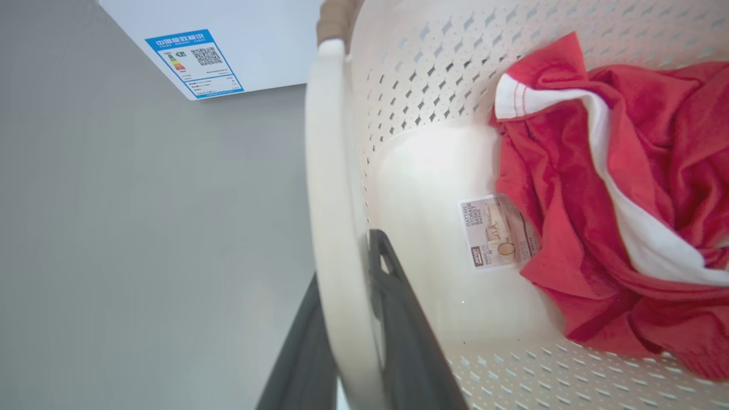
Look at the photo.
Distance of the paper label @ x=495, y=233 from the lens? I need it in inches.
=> approx. 8.9 in
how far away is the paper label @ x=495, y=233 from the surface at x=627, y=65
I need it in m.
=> approx. 0.148 m
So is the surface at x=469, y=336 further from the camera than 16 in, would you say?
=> no
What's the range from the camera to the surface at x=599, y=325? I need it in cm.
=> approx. 18.7 cm
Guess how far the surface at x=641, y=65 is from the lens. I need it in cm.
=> approx. 18.5 cm
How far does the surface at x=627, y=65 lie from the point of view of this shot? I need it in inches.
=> approx. 7.3 in
